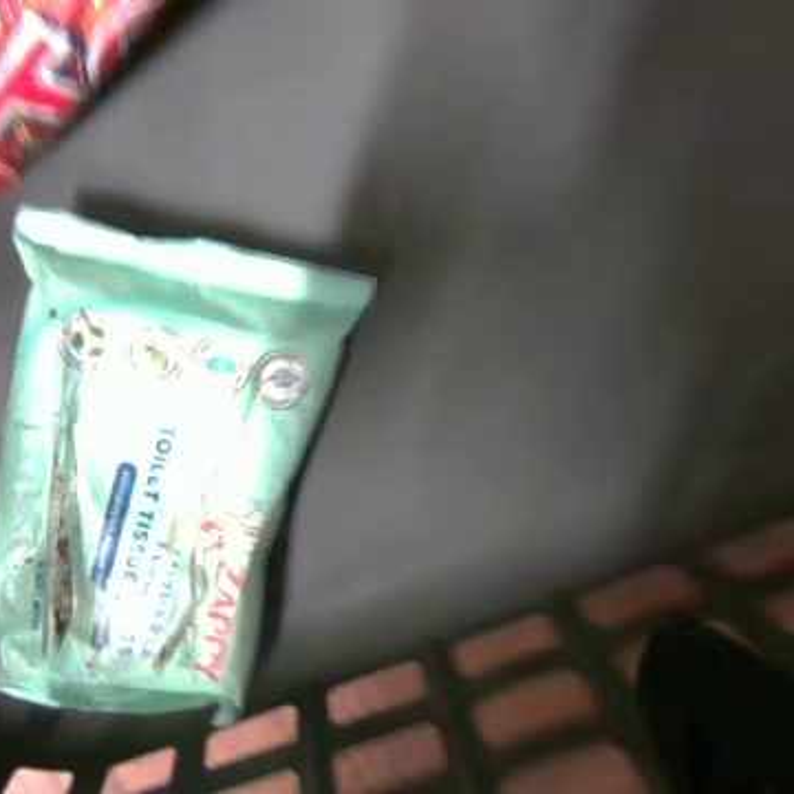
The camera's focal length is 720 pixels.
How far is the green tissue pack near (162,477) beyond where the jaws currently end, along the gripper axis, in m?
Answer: Roughly 0.081m.
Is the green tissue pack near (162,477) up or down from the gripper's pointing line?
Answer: Down.
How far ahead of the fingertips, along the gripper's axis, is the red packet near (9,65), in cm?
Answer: Roughly 10.6cm.
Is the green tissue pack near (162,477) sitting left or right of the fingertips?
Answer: Left.
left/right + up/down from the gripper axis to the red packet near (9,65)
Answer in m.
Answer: Left: 0.067m and up: 0.069m.
